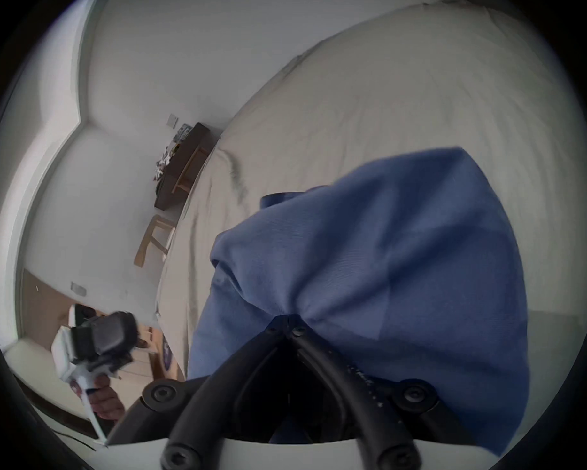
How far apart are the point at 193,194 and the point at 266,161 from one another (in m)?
0.72

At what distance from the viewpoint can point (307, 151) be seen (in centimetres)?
20.6

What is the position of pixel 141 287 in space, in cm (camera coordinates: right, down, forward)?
(-167.4, 56.8, 148.4)

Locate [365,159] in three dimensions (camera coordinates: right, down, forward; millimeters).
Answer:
(60, -64, 138)

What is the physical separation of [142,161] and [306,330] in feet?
8.58

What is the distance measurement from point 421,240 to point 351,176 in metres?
0.06

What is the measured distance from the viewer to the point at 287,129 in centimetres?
28.2

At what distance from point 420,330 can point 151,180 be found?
2.54m

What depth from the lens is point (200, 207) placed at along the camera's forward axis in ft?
1.72

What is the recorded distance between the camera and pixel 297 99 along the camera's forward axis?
1.094ft

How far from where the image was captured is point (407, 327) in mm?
74

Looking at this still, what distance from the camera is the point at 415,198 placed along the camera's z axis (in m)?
0.09

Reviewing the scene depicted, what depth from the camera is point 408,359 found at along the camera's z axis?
0.07 m

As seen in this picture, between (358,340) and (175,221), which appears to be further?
(175,221)

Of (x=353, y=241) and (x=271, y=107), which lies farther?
(x=271, y=107)

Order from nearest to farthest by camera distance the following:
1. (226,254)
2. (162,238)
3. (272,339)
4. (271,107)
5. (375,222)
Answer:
(272,339) → (375,222) → (226,254) → (271,107) → (162,238)

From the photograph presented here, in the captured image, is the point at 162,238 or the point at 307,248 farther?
the point at 162,238

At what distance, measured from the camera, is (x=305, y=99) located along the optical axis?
298 millimetres

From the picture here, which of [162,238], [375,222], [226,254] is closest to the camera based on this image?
[375,222]

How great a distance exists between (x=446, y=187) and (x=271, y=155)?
25.5 centimetres

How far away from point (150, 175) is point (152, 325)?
1.78 meters

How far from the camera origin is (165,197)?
1514 mm

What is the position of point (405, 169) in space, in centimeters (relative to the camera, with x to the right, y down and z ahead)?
(7.2, -4.2, 9.7)
